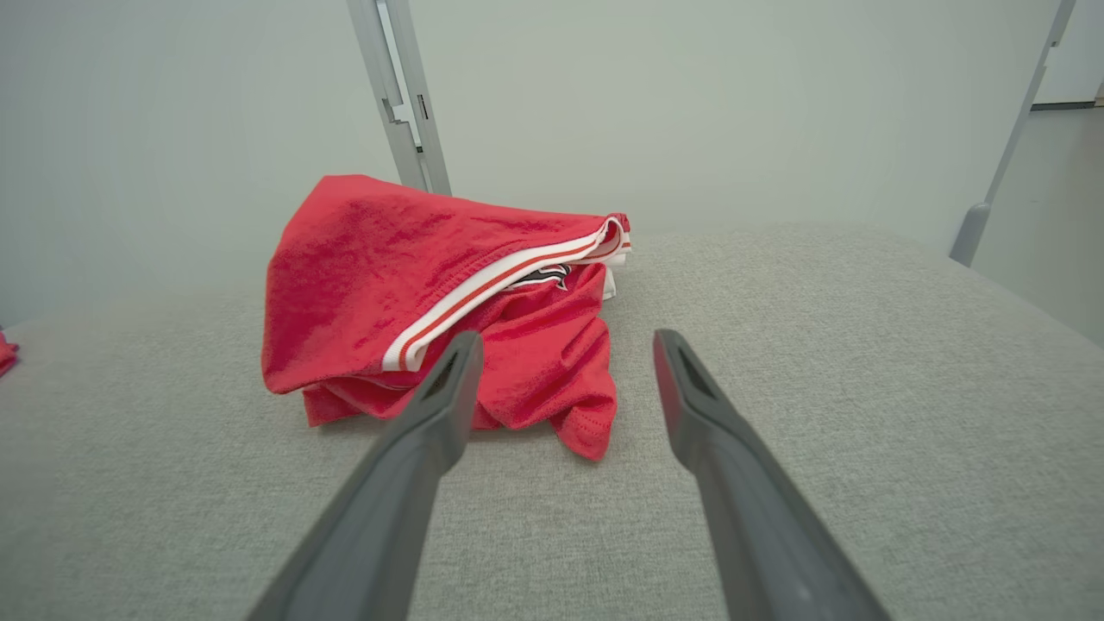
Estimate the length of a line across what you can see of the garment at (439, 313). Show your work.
Real size ≈ 18.0 cm
Edge pixels: (266, 292), (609, 334)
Apparent size = sqrt((609 - 266)^2 + (334 - 292)^2) = 346 px
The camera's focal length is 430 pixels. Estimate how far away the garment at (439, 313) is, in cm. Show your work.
Distance from the camera = focal length * real size / apparent size = 430 * 18.0 / 346 = 22.4 cm
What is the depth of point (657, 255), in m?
0.409
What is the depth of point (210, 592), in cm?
18.0
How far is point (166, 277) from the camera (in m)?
0.792
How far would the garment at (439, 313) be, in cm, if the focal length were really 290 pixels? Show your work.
Distance from the camera = focal length * real size / apparent size = 290 * 18.0 / 346 = 15.1 cm
